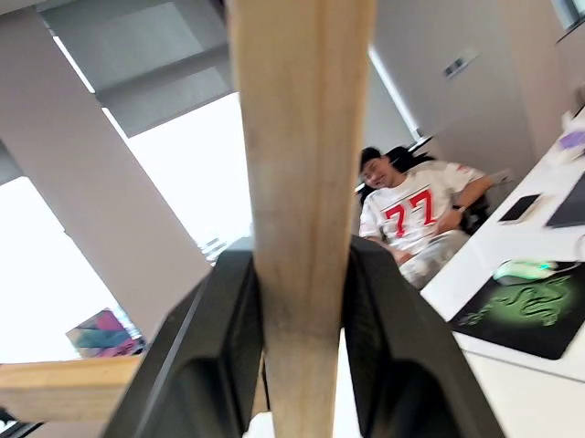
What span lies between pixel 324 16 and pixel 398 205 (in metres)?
1.603

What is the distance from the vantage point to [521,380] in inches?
18.04

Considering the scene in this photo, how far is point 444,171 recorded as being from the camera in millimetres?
1478

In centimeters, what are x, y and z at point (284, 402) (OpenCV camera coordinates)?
(-0.5, 5.9, 9.6)

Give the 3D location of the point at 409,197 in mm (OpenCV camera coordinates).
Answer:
(606, -184, 1519)

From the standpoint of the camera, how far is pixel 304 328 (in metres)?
0.079

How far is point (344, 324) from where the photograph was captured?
80 millimetres

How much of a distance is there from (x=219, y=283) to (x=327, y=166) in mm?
37

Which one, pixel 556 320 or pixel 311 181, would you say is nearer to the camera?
pixel 311 181

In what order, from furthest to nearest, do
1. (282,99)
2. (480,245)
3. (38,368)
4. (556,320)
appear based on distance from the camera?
(480,245), (556,320), (38,368), (282,99)

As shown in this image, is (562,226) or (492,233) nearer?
(562,226)

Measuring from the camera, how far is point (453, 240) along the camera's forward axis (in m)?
1.045

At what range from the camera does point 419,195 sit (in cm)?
149.4

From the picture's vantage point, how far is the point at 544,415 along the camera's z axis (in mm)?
393

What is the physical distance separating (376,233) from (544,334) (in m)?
1.159

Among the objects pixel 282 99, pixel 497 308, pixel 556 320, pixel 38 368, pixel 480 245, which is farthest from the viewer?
pixel 480 245

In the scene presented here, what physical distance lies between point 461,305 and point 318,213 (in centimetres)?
79.2

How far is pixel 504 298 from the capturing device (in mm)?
646

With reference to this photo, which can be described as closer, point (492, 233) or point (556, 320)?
point (556, 320)

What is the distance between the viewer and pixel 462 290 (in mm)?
760

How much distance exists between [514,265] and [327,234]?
79.8 cm

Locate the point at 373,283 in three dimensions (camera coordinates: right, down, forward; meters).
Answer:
(0.018, 0.012, 0.065)

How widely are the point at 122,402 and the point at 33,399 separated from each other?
122 mm
